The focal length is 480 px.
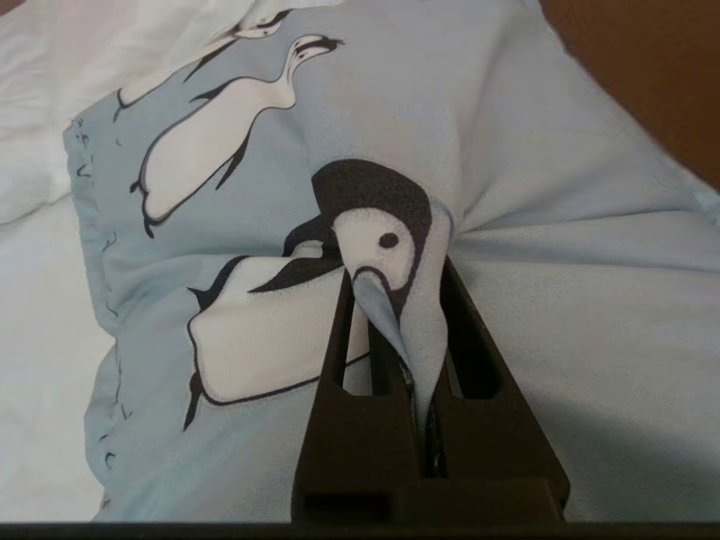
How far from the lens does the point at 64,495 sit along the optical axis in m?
0.610

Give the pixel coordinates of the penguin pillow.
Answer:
(558, 301)

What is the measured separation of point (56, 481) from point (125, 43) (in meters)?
0.646

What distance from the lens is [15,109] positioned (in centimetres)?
101.8

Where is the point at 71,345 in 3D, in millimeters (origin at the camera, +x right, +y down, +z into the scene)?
(-446, 117, 744)

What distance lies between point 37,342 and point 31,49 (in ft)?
2.746

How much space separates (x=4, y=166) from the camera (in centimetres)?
88.7

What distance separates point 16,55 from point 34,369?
88.1 centimetres

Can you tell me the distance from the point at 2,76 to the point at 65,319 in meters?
0.745

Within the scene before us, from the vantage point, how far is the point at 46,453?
2.136 feet

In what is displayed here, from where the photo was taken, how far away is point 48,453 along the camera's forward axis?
65.0 centimetres

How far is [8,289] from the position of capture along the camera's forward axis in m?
0.853

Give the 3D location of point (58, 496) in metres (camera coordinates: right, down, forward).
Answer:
(-0.385, 0.288, 0.611)

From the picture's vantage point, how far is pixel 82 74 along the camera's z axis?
79.5 cm

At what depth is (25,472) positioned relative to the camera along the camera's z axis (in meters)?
0.643
